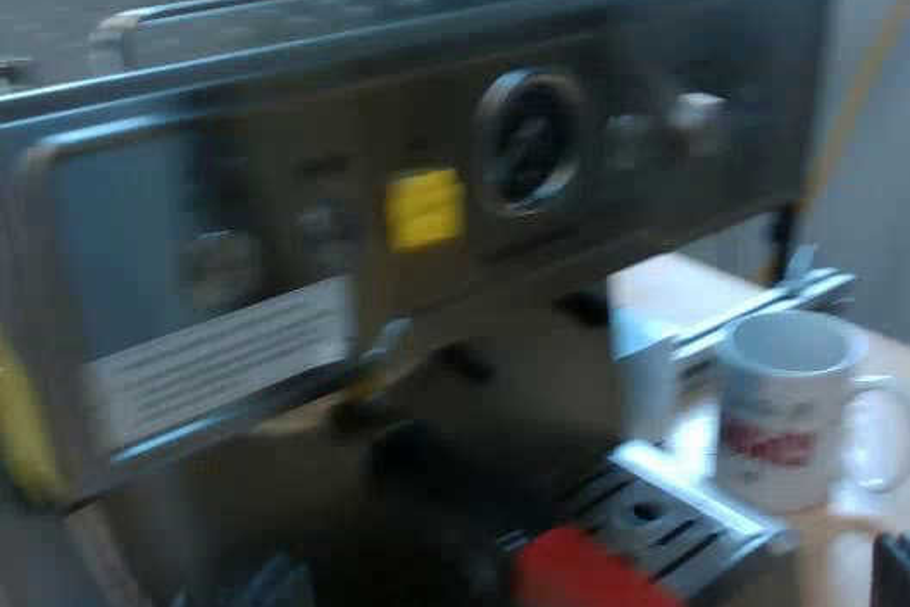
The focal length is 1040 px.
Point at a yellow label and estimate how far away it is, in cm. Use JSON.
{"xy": [423, 211], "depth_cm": 30.3}
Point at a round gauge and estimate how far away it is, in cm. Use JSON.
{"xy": [529, 137], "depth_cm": 32.3}
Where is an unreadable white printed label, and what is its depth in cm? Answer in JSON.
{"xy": [214, 364], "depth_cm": 27.6}
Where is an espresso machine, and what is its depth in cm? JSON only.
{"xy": [345, 175], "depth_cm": 28.2}
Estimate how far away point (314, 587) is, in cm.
47.6
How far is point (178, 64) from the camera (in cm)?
24.3
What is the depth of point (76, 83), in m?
0.231
